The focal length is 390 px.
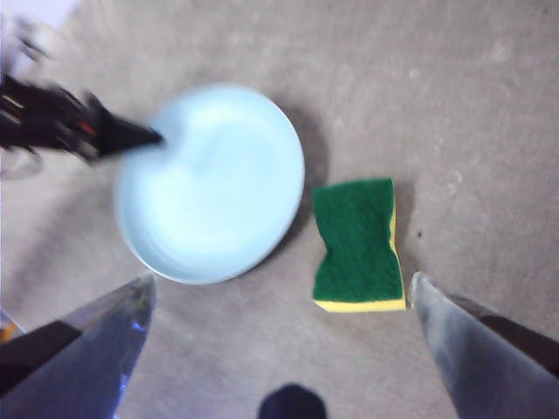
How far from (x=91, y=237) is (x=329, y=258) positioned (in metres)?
0.313

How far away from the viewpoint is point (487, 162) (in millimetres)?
320

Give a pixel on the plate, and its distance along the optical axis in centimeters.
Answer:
[214,187], 41.8 centimeters

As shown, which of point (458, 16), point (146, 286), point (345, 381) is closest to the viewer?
point (146, 286)

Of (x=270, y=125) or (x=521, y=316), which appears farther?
(x=270, y=125)

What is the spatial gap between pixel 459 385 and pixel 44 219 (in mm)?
559

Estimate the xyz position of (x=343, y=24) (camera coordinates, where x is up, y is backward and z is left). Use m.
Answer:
(0.210, -0.450, -0.065)

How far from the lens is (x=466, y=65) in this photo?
364mm

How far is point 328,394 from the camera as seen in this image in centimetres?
29.9

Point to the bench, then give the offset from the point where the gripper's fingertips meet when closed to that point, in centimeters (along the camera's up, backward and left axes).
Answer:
(437,87), offset (13.8, -23.3, -14.0)

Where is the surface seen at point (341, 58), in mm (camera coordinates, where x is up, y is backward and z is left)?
(163, -429, -60)

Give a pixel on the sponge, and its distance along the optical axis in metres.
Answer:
(358, 245), 0.301 metres

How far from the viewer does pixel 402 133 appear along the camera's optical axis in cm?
36.2

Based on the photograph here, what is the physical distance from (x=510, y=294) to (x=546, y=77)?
0.616 ft

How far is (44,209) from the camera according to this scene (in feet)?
1.751

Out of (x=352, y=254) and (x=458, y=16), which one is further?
(x=458, y=16)

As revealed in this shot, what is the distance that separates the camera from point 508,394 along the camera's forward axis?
0.088 m

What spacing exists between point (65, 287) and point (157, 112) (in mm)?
244

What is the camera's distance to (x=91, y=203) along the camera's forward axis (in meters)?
0.501

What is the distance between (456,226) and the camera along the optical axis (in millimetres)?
310
